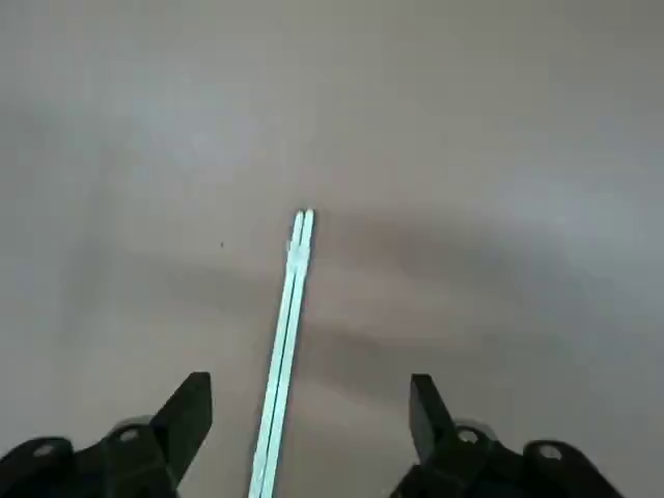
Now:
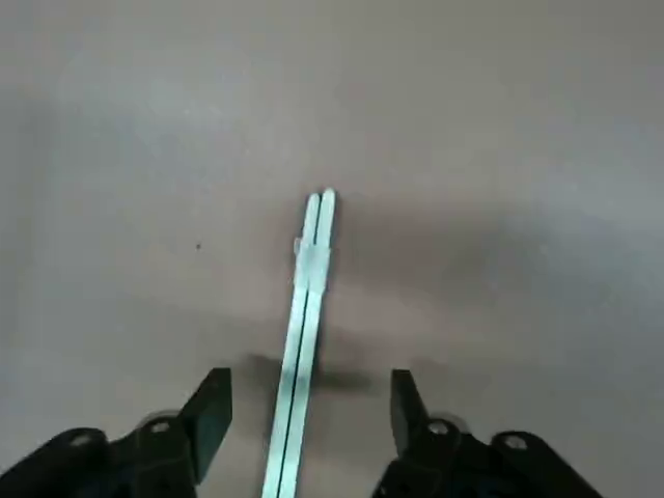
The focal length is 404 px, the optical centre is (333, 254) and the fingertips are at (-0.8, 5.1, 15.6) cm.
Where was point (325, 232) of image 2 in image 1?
[307, 237]
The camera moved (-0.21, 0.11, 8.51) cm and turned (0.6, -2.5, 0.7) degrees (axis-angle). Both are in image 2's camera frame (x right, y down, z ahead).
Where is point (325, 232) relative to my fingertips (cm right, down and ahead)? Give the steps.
Same point in image 1: (307, 237)
Lens distortion: small
With the camera's turn undone = (307, 237) rotated by (-0.6, 2.5, -0.7) degrees = (324, 241)
Shift in y = 241 - 232 = 9 px, too small to triangulate
Depth by eye ≈ 16.4 cm
Right of the camera = (x - centre x) × depth / focal length = (325 - 333) × 16.4 / 404 = -0.3 cm
Down from the camera = (y - centre y) × depth / focal length = (232 - 254) × 16.4 / 404 = -0.9 cm
From the fingertips = (right, down, depth) - fingertips = (-0.3, -0.9, 16.4) - (-0.8, 5.1, 15.6) = (0.5, -6.0, 0.8) cm
Would closing now pinch that exact spot? no
